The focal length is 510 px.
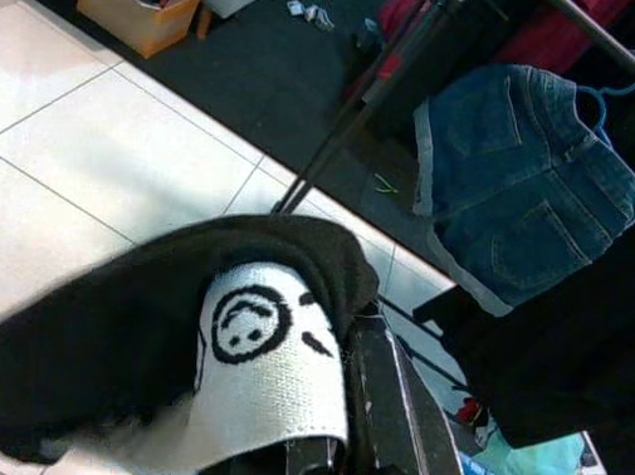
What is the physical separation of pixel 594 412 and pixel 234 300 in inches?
42.66

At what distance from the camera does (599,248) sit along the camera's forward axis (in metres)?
0.716

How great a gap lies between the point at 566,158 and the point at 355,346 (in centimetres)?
73.9

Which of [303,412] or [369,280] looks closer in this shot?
[303,412]

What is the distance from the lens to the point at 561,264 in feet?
2.433

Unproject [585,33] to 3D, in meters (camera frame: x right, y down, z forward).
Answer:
(0.340, -0.260, 0.659)

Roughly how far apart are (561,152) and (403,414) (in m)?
0.748

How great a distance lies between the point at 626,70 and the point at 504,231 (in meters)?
0.273

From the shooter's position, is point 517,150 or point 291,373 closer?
point 291,373

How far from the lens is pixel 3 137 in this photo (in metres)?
1.044

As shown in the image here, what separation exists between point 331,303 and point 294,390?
2.1 cm

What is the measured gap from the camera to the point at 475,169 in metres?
0.798

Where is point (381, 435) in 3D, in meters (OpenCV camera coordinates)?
(0.009, 0.027, 0.069)

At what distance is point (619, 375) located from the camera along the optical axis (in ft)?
2.968

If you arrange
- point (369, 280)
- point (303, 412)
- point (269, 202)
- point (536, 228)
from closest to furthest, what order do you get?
1. point (303, 412)
2. point (369, 280)
3. point (536, 228)
4. point (269, 202)

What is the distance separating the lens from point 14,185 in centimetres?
99.8

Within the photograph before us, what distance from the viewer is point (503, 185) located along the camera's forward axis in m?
0.773

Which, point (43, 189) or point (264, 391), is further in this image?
point (43, 189)

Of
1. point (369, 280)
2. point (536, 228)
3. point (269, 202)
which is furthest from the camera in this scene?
point (269, 202)

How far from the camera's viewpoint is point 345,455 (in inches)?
2.73

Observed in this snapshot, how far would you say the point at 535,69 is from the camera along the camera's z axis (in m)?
0.750

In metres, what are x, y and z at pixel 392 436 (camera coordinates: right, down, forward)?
(0.010, 0.027, 0.069)

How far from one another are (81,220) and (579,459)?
1263 mm
